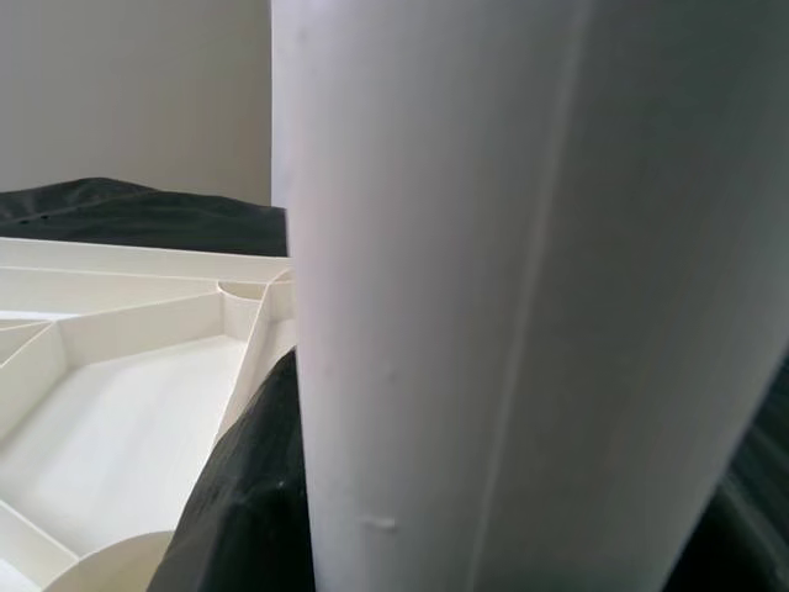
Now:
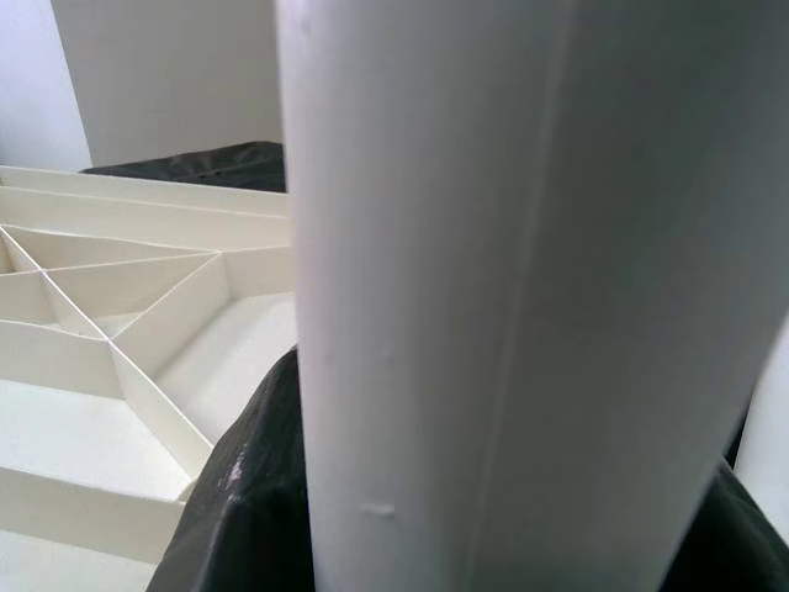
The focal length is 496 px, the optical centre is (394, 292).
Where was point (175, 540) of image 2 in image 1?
on the gripper
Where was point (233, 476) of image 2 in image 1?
on the gripper
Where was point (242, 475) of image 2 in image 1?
on the gripper
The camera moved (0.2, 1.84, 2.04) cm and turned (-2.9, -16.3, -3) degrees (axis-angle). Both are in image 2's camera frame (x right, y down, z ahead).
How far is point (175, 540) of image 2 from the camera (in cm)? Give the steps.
In image 1: it moves with the camera, so can't triangulate
Estimated depth ≈ 5.8 cm
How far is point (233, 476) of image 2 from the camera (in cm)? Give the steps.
In image 1: it moves with the camera, so can't triangulate
Estimated depth ≈ 5.8 cm
